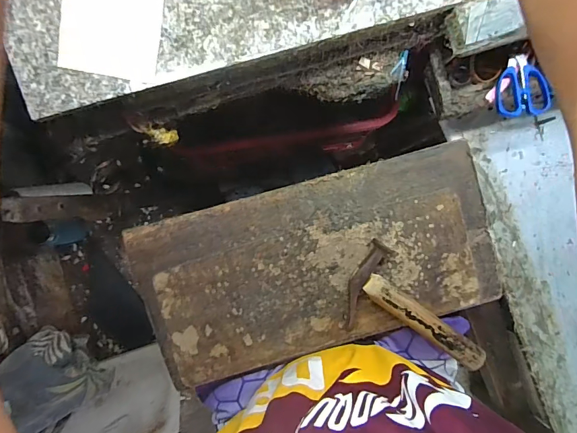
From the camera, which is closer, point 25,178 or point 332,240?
point 332,240

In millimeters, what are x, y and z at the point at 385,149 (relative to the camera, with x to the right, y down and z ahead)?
(297, -204, 1135)

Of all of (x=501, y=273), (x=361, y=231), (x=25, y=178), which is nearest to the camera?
(x=361, y=231)

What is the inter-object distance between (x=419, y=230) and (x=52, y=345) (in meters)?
0.617

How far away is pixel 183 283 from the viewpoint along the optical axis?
0.554 metres

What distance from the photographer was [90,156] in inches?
44.78

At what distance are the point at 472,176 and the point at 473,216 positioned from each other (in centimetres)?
6.1

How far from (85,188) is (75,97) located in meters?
0.669

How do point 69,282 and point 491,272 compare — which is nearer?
point 491,272

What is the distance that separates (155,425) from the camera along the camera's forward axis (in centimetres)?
107.0

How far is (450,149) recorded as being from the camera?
534 mm

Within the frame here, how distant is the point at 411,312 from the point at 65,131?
40.55 inches

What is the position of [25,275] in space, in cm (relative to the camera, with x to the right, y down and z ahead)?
(-62.3, 14.0, 95.3)

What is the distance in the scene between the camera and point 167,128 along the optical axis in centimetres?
61.0

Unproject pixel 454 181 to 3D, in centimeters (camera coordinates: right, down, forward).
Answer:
(24.5, -5.1, 54.2)

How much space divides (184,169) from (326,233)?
0.717 meters

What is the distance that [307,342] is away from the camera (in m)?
0.558

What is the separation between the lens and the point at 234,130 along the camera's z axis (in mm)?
957

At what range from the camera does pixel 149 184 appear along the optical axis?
1.134 metres

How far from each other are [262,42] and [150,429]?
104.1 centimetres

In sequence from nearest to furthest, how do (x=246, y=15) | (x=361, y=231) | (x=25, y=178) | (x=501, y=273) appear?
(x=246, y=15) < (x=361, y=231) < (x=501, y=273) < (x=25, y=178)

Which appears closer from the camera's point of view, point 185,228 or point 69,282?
point 185,228

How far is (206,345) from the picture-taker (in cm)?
56.0
